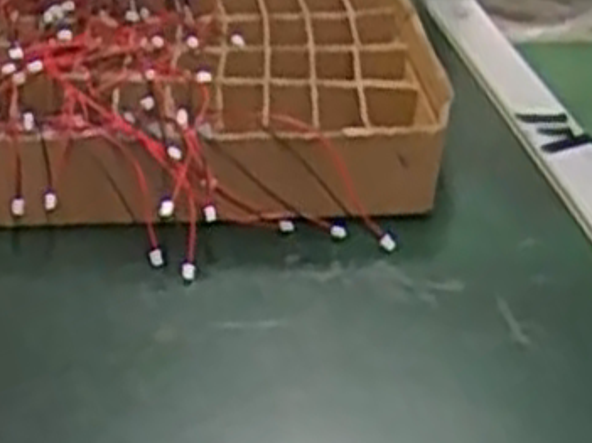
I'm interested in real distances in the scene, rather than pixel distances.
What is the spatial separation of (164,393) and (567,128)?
355 mm

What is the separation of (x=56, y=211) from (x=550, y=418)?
10.76 inches

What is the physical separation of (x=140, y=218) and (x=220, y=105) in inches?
3.06

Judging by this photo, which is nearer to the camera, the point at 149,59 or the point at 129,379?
the point at 129,379

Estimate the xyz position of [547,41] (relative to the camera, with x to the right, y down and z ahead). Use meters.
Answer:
(0.200, -0.144, 1.024)

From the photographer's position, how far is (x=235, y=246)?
0.652m

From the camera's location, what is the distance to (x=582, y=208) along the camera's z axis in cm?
70.2

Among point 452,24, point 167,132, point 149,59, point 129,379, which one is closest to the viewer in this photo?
point 129,379

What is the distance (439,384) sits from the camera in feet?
1.835

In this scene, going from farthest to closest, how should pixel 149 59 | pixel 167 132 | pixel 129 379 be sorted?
pixel 149 59 > pixel 167 132 > pixel 129 379

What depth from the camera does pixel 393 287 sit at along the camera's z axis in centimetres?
62.8

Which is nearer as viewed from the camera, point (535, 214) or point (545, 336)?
point (545, 336)

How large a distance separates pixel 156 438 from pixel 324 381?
0.269 feet

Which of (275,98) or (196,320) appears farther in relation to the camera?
(275,98)

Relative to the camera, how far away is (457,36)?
94.4 cm

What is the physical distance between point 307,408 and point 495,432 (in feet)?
0.264

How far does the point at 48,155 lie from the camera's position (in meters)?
0.641

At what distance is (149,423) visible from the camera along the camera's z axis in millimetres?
532

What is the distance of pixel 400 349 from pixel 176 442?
121mm

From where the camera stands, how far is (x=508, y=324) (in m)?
0.597

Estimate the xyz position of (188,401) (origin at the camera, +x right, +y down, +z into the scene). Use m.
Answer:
(-0.048, 0.080, 0.543)

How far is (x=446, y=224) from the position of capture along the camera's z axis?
2.222 feet

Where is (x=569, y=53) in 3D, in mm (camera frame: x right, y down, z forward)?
(222, -137, 1042)
